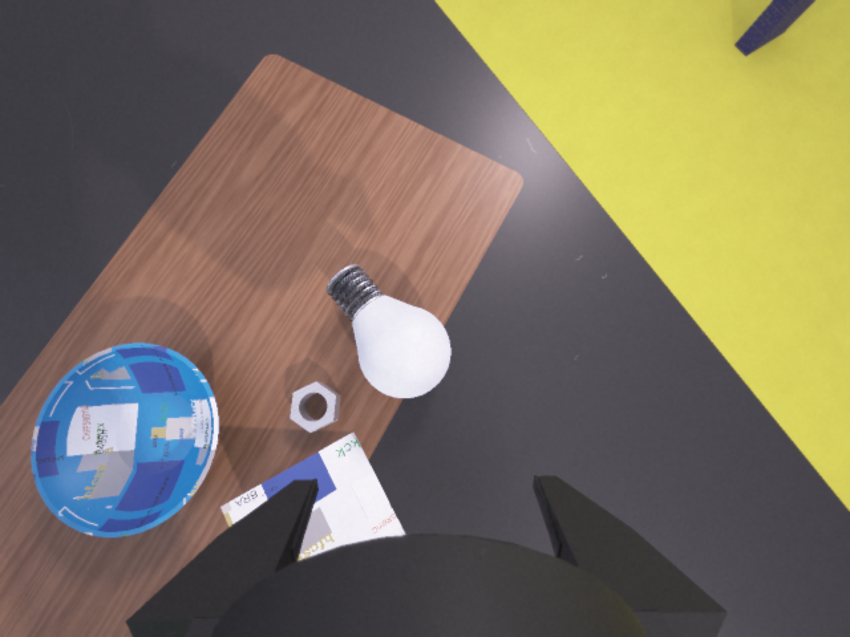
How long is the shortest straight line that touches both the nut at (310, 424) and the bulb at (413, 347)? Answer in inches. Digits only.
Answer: 0.9
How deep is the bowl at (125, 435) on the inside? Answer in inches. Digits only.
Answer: 1.0
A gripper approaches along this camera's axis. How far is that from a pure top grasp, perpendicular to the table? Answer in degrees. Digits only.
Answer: 11
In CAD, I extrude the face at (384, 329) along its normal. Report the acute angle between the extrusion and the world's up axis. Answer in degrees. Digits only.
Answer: 28
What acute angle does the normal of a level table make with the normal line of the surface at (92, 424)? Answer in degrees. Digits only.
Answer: 40
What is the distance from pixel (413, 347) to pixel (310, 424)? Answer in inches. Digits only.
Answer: 3.3
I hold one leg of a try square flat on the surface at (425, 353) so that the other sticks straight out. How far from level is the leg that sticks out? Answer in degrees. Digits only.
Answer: 60
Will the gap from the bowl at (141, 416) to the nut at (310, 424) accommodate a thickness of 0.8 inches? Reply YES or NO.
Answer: YES
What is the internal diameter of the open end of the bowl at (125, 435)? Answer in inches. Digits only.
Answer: 3.8
